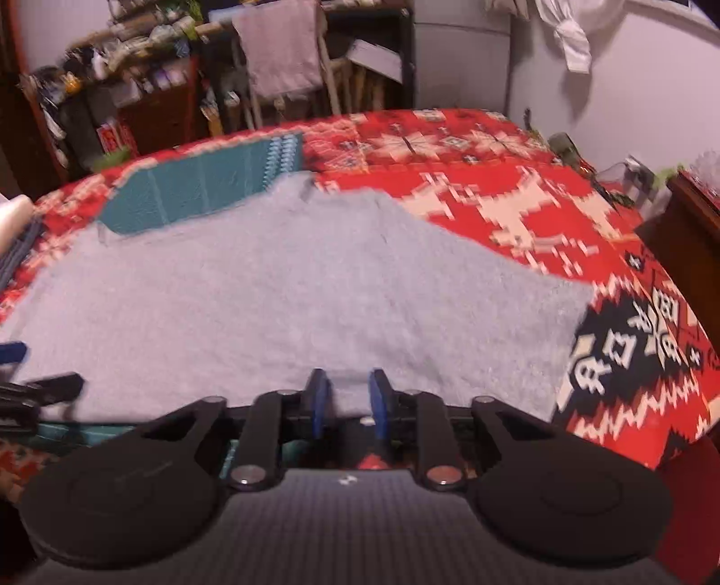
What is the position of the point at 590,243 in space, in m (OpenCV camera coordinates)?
(0.203, -0.043, 0.222)

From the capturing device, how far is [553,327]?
0.168 m

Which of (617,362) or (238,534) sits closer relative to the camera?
(238,534)

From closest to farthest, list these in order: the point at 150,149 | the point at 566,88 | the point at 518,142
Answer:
the point at 518,142 → the point at 566,88 → the point at 150,149

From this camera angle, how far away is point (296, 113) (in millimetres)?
1498

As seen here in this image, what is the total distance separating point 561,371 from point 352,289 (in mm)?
135

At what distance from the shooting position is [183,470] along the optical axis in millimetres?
51

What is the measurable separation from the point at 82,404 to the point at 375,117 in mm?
500

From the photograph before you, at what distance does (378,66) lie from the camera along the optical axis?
1.277 metres

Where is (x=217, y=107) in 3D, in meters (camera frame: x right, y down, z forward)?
(-0.621, -0.902, 1.329)

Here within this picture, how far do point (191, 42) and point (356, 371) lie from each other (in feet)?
5.775

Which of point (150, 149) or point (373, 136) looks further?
point (150, 149)

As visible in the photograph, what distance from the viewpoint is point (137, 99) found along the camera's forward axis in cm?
128.6

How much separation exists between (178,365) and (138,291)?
85mm

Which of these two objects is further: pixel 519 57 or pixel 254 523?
pixel 519 57

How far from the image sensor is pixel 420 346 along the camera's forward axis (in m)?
0.166

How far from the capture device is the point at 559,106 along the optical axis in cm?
104.9

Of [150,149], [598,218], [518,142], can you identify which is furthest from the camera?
[150,149]

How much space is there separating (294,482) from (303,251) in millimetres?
190

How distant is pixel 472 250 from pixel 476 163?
0.162m

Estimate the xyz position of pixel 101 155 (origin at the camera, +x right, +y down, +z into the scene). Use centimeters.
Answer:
(-172.1, -98.4, 171.8)

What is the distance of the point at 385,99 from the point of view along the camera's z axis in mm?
1480

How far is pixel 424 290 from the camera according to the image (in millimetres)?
197
